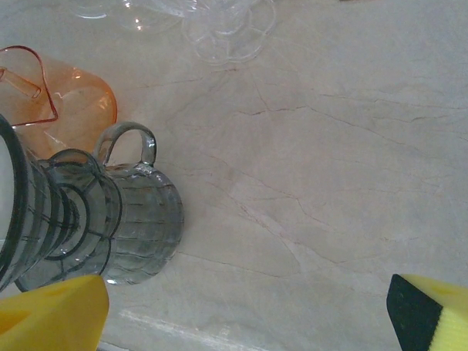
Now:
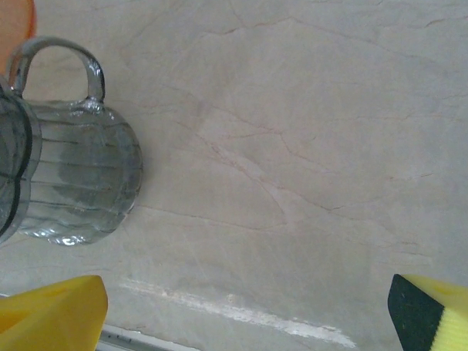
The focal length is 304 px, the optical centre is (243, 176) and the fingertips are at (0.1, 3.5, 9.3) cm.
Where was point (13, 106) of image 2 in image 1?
[108, 182]
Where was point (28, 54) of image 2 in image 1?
[112, 138]
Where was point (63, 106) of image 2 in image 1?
[126, 172]
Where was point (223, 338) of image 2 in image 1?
out of view
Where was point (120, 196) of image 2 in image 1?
[166, 245]
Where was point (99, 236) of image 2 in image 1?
[144, 278]
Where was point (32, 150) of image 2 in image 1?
[122, 214]
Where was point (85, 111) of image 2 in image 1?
[142, 175]
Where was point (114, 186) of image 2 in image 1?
[162, 237]
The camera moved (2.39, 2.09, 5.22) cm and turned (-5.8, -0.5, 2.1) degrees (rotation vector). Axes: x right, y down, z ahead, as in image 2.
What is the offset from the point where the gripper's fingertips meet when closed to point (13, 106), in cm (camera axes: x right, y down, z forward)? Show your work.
Same point in image 1: (108, 182)
Lens distortion: small
With the camera's turn undone = (108, 182) rotated by (5.8, 0.5, -2.1) degrees = (111, 156)
Disparity in x = 111 - 13 = 98 px
Pixels from centre = 111 - 243 = -132 px
Depth = (focal length · move right - pixels from centre · move ahead) / disparity = (304 · 2.39 - (-132) · 5.22) / 98 = (726.56 - (-689.04)) / 98 = 1415.6 / 98 = 14.4 cm
Right of the camera = (x - centre x) · depth / focal length = (13 - 243) · 14.4 / 304 = -10.9 cm
Down from the camera = (y - centre y) · depth / focal length = (106 - 176) · 14.4 / 304 = -3.3 cm
From the fingertips = (right, down, depth) - fingertips = (-10.9, -3.3, 14.4) - (0.1, 3.5, 9.3) = (-11.0, -6.8, 5.1) cm
Is that point where the fingertips would close? no
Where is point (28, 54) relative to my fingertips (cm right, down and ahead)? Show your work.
Same point in image 1: (112, 138)
Lens distortion: small
With the camera's turn undone = (112, 138) rotated by (5.8, 0.5, -2.1) degrees = (111, 111)
Disparity in x = 111 - 28 = 83 px
Pixels from centre = 111 - 243 = -132 px
Depth = (focal length · move right - pixels from centre · move ahead) / disparity = (304 · 2.39 - (-132) · 5.22) / 83 = (726.56 - (-689.04)) / 83 = 1415.6 / 83 = 17.1 cm
Right of the camera ≈ -12.3 cm
Down from the camera ≈ -6.9 cm
From the fingertips = (right, down, depth) - fingertips = (-12.3, -6.9, 17.1) - (0.1, 3.5, 9.3) = (-12.4, -10.4, 7.8) cm
Is that point where the fingertips would close? no
